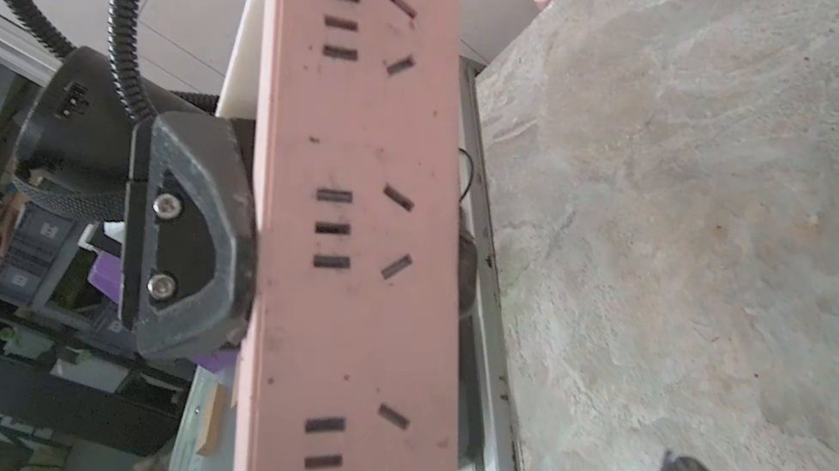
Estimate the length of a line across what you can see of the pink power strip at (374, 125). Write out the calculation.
Real size ≈ 4.3 cm
Endpoints: (258, 121), (457, 128)
Size in the image = √((457 − 258)² + (128 − 121)²) = 199 px
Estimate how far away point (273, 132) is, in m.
0.12
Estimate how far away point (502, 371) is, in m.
0.37
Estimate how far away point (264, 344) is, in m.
0.11
